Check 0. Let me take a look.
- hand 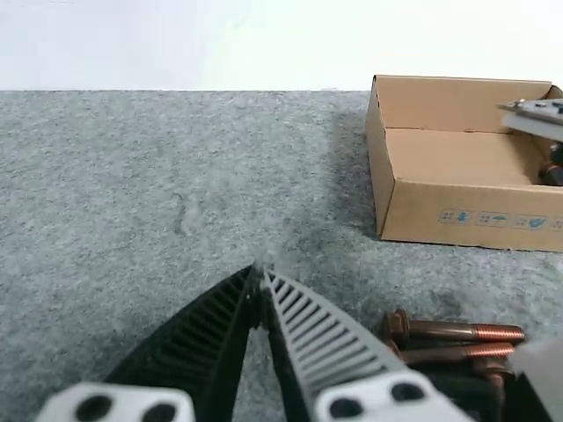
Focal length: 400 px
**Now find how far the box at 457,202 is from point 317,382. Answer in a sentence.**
The distance is about 18.8 centimetres.

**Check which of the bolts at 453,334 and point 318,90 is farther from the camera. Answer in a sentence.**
That's point 318,90.

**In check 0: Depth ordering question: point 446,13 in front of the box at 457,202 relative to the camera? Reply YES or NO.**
NO

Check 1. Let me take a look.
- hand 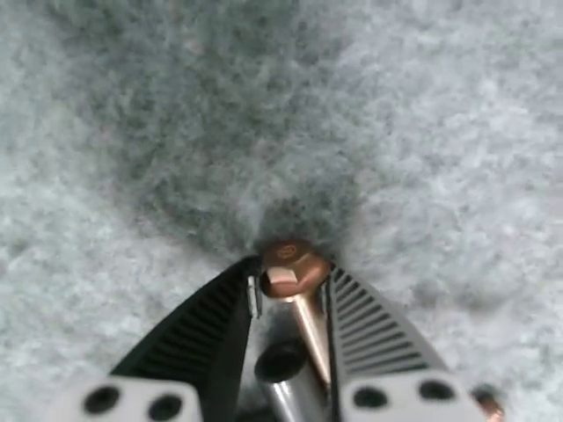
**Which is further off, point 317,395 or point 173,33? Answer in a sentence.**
I think point 317,395.

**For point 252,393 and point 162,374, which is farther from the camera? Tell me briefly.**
Point 252,393, I'd say.

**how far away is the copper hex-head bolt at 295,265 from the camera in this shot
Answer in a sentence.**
That's 10.5 centimetres.

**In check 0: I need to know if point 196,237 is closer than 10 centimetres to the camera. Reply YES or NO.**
NO

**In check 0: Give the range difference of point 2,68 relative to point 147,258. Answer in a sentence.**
Point 2,68 is 15.9 centimetres farther back.

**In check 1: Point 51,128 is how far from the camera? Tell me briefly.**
Somewhere near 9.9 centimetres.

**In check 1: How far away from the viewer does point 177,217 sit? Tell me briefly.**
About 11.0 centimetres from the camera.

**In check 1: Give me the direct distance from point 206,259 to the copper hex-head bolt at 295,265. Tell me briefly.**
Close to 2.7 centimetres.

